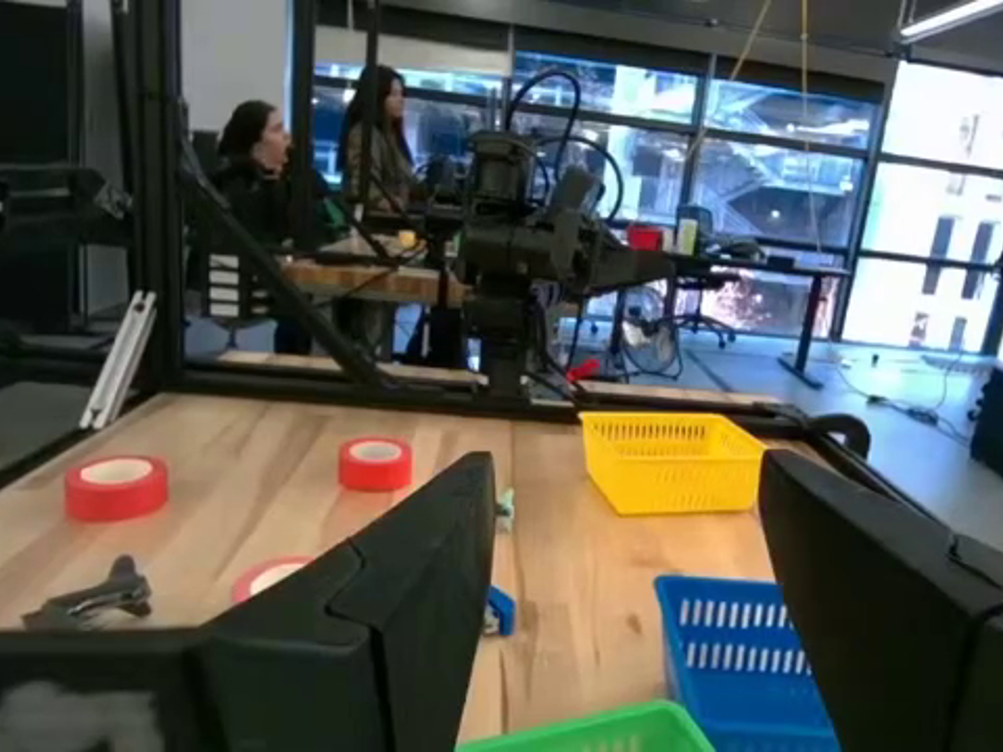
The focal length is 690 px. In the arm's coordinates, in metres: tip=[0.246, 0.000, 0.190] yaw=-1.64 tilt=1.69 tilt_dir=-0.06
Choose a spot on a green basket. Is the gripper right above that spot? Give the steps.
Green basket: pixel (663, 719)
Spot straight below the gripper: below the image
Gap right in the image ≈ 0.035 m
Gap up in the image ≈ 0.129 m
Image right, in the arm's axes = (cos(yaw), sin(yaw)) = (cos(-1.64), sin(-1.64)) = (-0.069, -0.998)
Image up, in the arm's axes = (-sin(yaw), cos(yaw)) = (0.998, -0.069)
Move = gap right × image right + gap up × image up = 0.035 × (-0.069, -0.998) + 0.129 × (0.998, -0.069) = (0.126, -0.044) m
Target = tip + move = (0.246, 0.000) + (0.126, -0.044) = (0.372, -0.044) m
Distance to move = √(0.126² + (-0.044)²) = 0.133 m
Lined up (within 0.02 m)? 0.133 ≥ 0.02, so no
